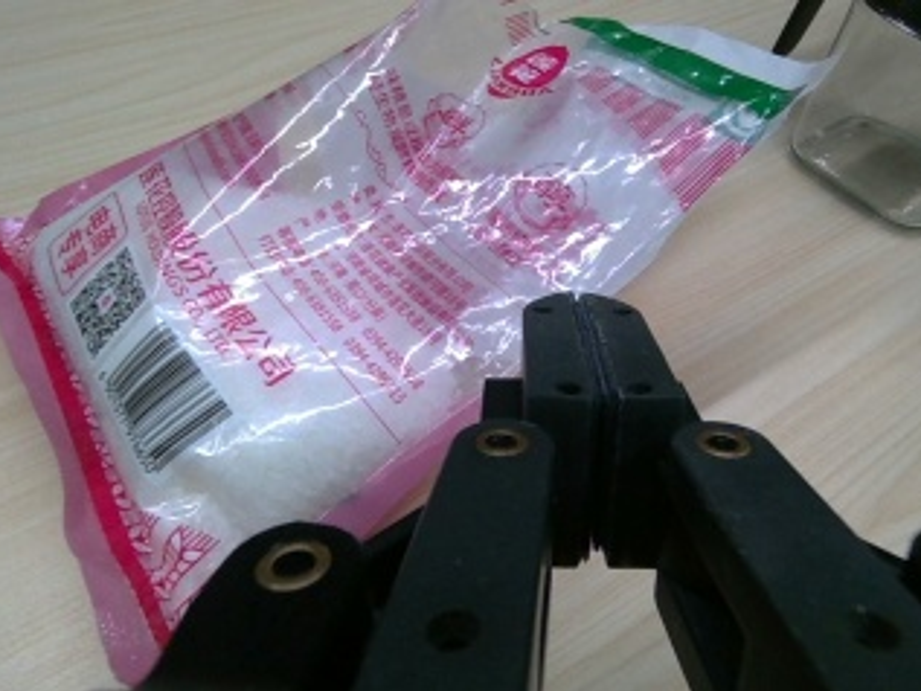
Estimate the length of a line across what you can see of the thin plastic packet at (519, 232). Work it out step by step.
Actual size ≈ 20.1 cm
Endpoints: (53, 442), (774, 118)
Apparent size = √((774 − 53)² + (442 − 118)²) = 790 px
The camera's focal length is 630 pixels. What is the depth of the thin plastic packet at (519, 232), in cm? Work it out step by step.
Distance = focal length × actual size ÷ apparent size = 630 × 20.1 ÷ 790 = 16.0 cm
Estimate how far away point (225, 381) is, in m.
0.14
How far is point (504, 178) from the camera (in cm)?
17.8
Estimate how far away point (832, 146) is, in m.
0.25
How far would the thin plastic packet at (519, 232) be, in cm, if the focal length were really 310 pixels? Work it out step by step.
Distance = focal length × actual size ÷ apparent size = 310 × 20.1 ÷ 790 = 7.9 cm
